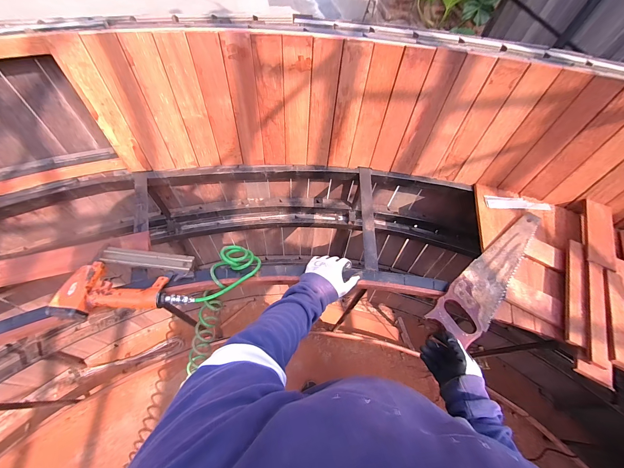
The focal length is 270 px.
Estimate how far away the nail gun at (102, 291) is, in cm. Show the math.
Opposite edges: (59, 288), (192, 268)
Real size ~ 29.9 cm
Size in pixels = sqrt((192 - 59)**2 + (288 - 268)**2) = 134 px
Depth = focal length * real size / size in pixels = 270 * 29.9 / 134 = 60.2 cm
